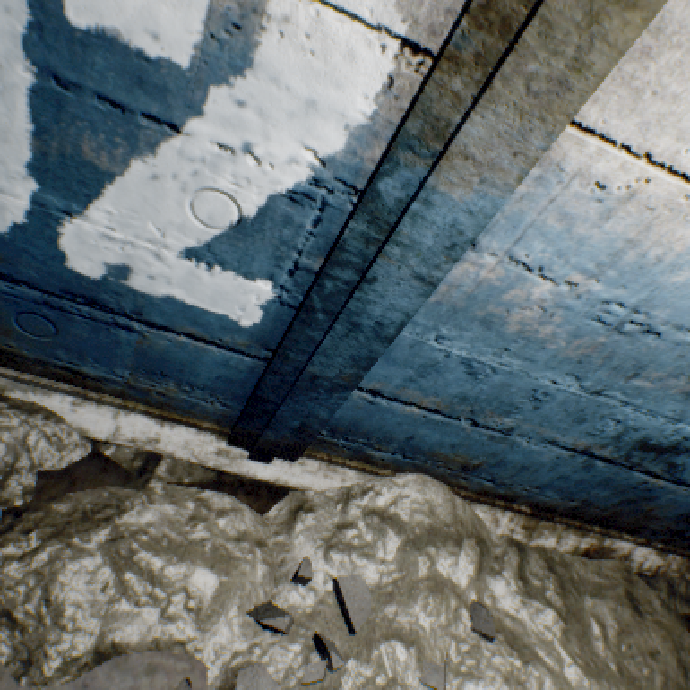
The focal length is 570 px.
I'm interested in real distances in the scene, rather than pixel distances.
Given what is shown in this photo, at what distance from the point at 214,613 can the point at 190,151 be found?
1.37 metres

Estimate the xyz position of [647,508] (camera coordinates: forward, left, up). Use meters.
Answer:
(2.25, -1.18, -0.63)

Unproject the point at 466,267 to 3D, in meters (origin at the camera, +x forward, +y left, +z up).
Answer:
(1.33, -0.29, 0.18)

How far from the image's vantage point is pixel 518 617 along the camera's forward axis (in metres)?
2.11

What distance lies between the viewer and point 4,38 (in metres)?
0.99

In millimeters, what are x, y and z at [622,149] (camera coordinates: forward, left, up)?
(1059, -524, 370)

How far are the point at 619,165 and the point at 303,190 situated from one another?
63 centimetres

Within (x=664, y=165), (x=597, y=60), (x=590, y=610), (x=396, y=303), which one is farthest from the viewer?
(x=590, y=610)

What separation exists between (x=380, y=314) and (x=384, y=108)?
53 cm

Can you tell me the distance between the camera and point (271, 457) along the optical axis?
205 centimetres

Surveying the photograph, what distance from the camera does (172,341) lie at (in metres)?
1.65

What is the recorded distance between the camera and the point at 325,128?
42.3 inches

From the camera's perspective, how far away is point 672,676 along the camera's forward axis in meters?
2.27

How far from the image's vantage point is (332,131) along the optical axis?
108 cm

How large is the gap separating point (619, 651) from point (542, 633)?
40 cm

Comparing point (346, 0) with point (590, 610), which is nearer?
point (346, 0)

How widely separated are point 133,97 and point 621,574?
254cm

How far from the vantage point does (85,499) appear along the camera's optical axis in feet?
6.09

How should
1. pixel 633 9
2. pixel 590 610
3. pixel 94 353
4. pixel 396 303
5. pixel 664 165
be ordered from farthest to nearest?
pixel 590 610, pixel 94 353, pixel 396 303, pixel 664 165, pixel 633 9

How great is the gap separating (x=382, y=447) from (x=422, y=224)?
1.06 m

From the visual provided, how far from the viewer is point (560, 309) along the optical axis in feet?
4.63

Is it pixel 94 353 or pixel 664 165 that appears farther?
pixel 94 353

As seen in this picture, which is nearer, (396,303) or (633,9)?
(633,9)
